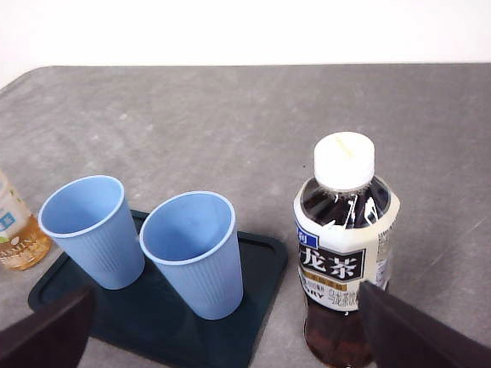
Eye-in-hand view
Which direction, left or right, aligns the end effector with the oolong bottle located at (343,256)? right
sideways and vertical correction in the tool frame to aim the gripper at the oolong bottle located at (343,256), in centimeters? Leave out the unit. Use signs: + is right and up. [7, -4]
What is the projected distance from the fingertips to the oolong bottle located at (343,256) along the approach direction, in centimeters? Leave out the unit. 9
